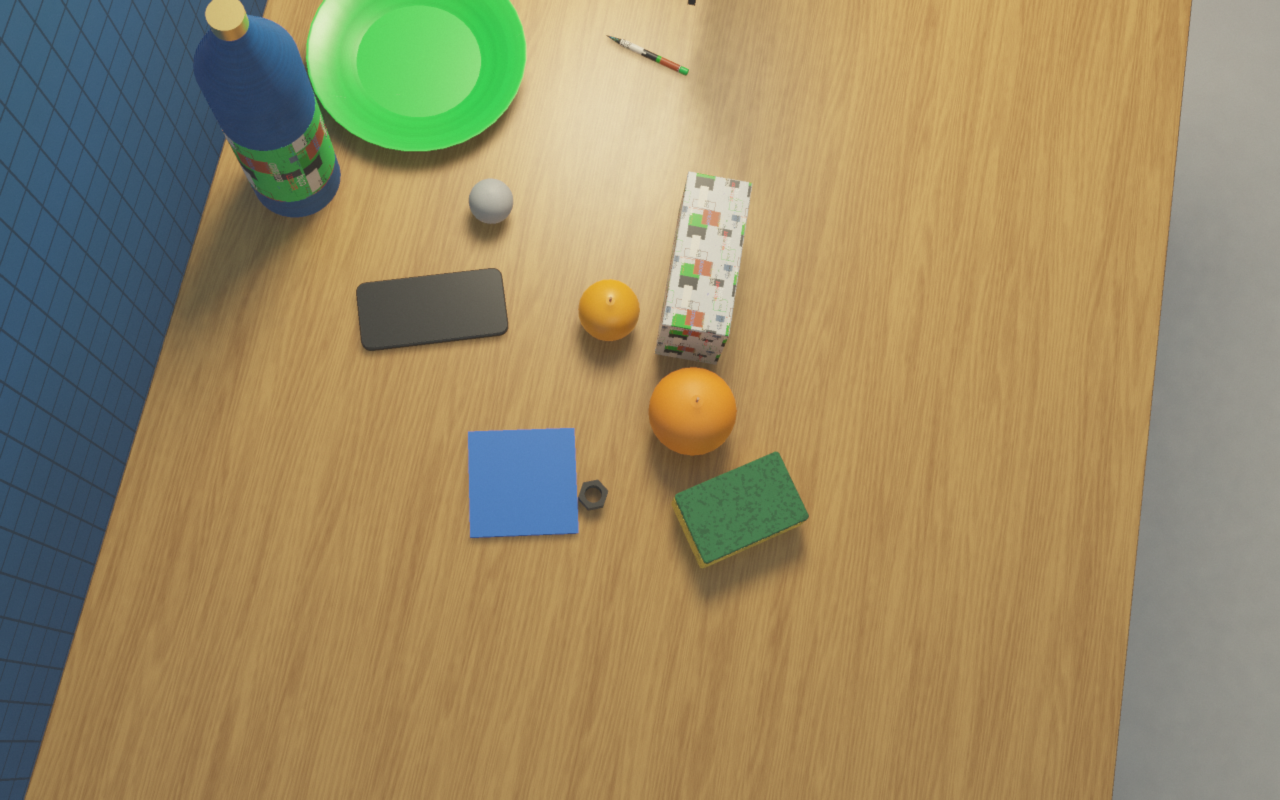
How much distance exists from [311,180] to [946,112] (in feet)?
2.16

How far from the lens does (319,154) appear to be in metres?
1.25

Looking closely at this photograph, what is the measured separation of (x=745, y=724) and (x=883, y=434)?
1.026 feet

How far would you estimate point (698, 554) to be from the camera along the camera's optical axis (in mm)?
1254

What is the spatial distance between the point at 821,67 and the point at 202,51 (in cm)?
64.1

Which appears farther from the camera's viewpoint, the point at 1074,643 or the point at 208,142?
the point at 208,142

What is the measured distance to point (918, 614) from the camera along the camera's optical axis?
1.28m

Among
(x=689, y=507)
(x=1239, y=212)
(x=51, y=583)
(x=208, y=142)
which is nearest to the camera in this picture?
(x=689, y=507)

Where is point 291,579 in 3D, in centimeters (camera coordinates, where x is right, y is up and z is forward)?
(-32.5, -16.7, 125.0)

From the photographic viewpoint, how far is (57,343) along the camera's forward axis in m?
1.43

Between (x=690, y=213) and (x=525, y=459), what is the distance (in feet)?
0.93

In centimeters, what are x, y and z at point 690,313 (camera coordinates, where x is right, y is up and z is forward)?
(4.7, 8.0, 124.0)

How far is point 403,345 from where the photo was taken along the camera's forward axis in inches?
51.42

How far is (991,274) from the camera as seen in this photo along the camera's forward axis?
137.4 cm

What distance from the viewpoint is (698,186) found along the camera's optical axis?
127.2 cm

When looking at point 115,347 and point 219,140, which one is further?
point 219,140

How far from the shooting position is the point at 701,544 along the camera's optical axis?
1244 mm
